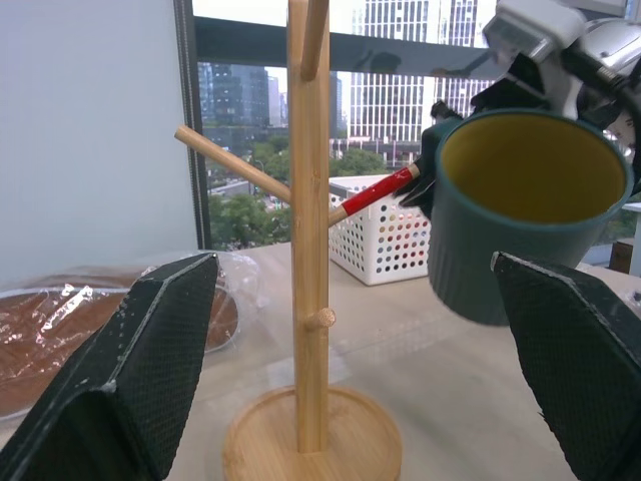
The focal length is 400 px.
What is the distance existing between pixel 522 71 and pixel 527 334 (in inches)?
7.71

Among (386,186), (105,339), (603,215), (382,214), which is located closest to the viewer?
(105,339)

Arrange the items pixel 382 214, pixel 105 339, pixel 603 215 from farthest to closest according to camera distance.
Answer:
pixel 382 214 → pixel 603 215 → pixel 105 339

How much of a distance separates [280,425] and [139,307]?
9.93 inches

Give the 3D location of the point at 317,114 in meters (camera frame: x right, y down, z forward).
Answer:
(-0.001, -0.064, 0.201)

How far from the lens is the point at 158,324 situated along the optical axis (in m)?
0.067

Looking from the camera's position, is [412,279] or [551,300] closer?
[551,300]

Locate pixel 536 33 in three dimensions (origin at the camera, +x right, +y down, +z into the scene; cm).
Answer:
(11.8, -11.4, 21.3)

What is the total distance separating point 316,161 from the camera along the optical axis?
0.209 meters

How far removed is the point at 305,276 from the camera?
22.6cm

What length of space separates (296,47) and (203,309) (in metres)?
0.151

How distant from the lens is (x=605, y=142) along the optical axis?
18.2 centimetres

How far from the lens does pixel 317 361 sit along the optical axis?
0.251 meters

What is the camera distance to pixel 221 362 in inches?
15.25

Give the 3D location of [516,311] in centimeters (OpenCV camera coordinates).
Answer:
(4.5, 1.6, 9.0)

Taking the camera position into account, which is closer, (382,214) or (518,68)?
(518,68)

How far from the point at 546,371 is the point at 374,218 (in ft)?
1.466

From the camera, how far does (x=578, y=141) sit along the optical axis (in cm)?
19.0

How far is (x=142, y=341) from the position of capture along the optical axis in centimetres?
6.3

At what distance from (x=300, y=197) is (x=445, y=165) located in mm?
77

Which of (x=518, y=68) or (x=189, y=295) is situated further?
(x=518, y=68)

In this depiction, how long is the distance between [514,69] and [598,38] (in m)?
0.048

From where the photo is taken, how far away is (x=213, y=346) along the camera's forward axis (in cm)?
37.9
